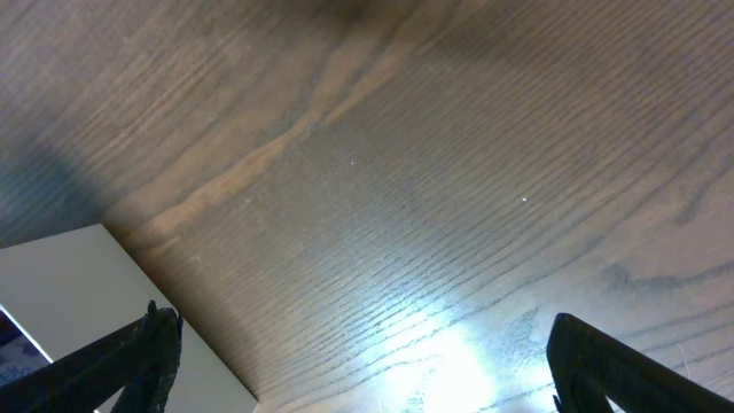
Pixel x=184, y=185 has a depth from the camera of 27 centimeters.
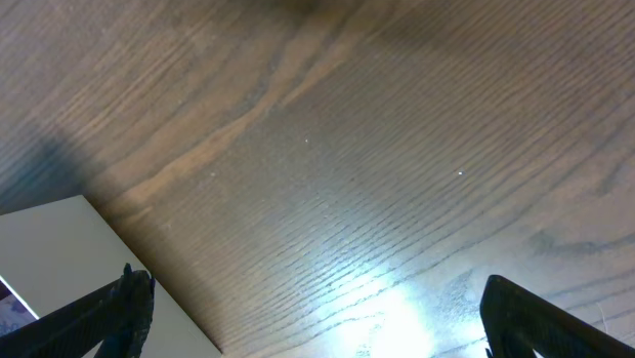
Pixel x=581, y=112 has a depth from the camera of 22 centimeters.
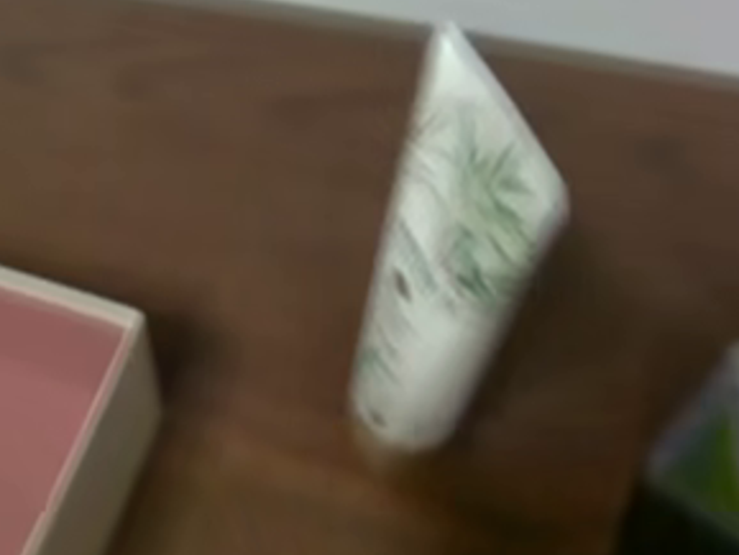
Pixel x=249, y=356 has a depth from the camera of 42 centimeters.
